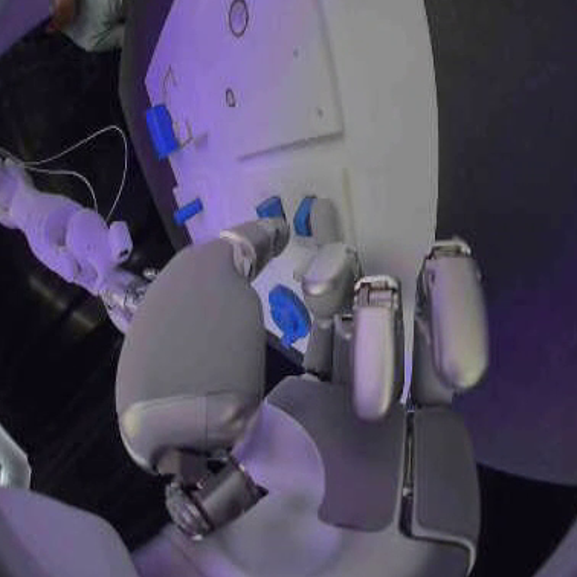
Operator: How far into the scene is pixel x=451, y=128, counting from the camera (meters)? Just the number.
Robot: 0.064
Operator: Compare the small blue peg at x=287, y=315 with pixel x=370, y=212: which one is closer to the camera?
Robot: pixel x=370, y=212
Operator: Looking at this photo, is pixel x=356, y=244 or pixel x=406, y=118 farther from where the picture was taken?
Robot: pixel x=356, y=244
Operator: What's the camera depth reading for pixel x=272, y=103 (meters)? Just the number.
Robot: 0.110
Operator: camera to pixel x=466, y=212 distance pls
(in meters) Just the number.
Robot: 0.078
